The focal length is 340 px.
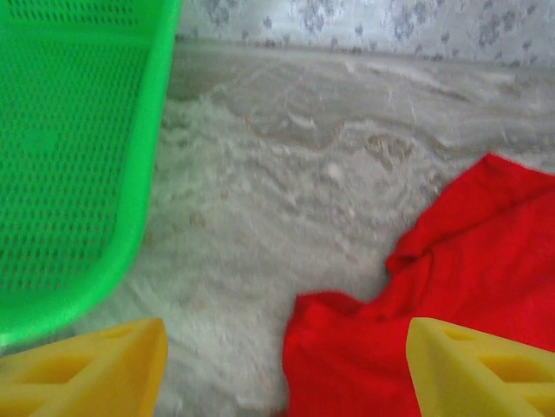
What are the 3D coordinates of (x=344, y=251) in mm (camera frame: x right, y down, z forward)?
(55, 37, 298)

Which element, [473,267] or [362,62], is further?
[362,62]

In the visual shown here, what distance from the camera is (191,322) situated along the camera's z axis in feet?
0.84

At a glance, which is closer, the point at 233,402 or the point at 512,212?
the point at 233,402

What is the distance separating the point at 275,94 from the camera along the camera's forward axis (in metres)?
0.38

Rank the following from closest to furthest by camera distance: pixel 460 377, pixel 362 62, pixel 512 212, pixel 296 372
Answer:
pixel 460 377, pixel 296 372, pixel 512 212, pixel 362 62

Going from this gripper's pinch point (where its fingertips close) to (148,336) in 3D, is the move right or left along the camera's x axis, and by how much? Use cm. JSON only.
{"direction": "left", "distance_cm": 3.4}

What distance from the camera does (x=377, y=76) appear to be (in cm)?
41.0

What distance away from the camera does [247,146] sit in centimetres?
34.1

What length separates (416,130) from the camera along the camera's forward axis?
1.231 ft

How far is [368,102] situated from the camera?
15.26 inches

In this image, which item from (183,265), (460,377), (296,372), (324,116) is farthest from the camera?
(324,116)

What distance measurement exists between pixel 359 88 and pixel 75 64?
12.44 inches

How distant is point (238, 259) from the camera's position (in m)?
0.28

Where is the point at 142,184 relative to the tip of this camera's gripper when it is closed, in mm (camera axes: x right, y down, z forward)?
(-82, -49, 104)

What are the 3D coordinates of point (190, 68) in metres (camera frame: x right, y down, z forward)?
(-0.104, -0.160, 0.385)

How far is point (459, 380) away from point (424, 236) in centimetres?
25.6

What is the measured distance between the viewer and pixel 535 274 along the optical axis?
0.29 meters

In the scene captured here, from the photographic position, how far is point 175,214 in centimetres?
29.8

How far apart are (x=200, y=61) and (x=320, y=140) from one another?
0.560 feet

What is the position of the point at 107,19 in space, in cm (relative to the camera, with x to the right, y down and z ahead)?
(-19.2, -20.8, 37.0)

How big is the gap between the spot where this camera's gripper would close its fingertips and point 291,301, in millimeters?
184

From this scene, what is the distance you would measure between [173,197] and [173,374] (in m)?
0.14

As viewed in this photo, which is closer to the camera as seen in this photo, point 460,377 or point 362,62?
point 460,377

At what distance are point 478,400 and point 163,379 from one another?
0.752 ft

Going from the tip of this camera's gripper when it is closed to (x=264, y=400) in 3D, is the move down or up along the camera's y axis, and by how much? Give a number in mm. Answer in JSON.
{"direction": "down", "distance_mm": 99}

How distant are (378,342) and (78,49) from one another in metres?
0.42
